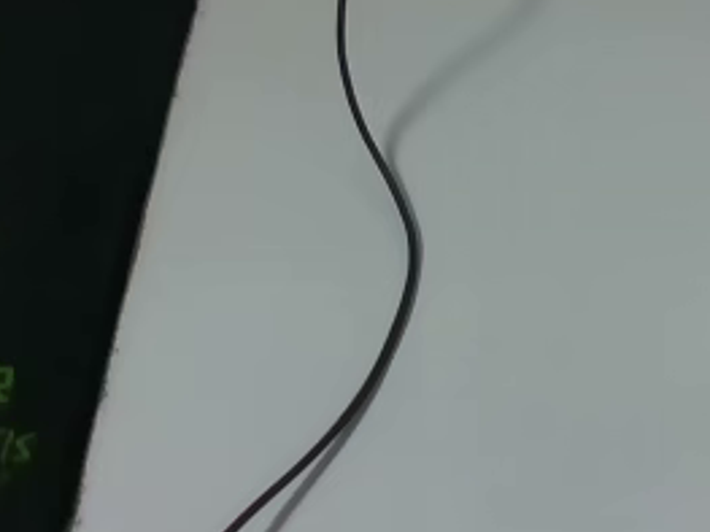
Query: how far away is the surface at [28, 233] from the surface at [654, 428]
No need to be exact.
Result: 190 mm.
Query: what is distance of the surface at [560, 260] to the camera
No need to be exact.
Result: 457 mm.
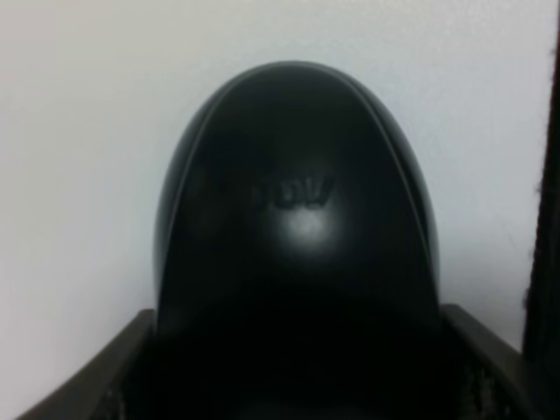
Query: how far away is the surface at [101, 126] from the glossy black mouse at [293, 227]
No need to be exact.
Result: 49 mm.
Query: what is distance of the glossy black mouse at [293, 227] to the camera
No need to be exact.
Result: 93 mm.
